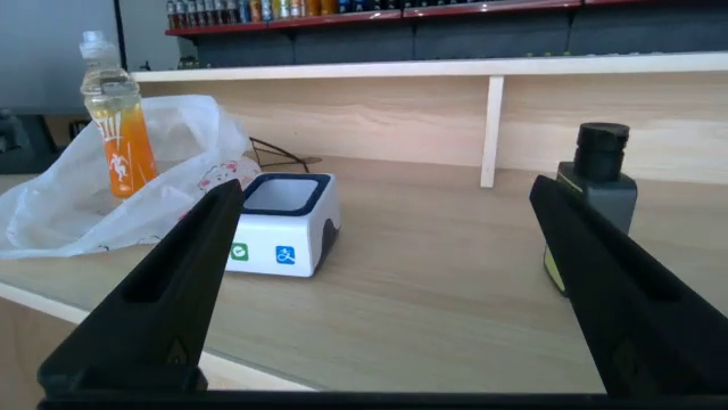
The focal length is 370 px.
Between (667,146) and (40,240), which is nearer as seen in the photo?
(40,240)

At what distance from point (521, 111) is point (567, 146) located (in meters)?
0.09

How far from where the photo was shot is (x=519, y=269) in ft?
1.11

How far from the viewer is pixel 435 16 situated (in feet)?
5.89

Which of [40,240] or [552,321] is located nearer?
[552,321]

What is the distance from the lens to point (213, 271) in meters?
0.10

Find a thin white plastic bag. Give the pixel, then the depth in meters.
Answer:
[57, 216], 0.462 meters

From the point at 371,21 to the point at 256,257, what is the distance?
1851mm

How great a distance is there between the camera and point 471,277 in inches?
13.08

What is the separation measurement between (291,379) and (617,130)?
11.01 inches

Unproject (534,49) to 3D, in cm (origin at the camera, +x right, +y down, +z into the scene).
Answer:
(81.2, -73.5, 177.3)

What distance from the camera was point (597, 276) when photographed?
0.286 feet

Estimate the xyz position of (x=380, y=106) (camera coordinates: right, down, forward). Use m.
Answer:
(0.030, -0.171, 0.655)

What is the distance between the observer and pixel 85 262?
0.38 meters

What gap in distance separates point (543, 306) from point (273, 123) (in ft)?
2.05

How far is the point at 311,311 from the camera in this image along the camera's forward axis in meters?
0.30

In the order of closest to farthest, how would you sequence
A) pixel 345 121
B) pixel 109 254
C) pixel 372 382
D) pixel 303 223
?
pixel 372 382
pixel 303 223
pixel 109 254
pixel 345 121

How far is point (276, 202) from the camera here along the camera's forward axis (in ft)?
1.21
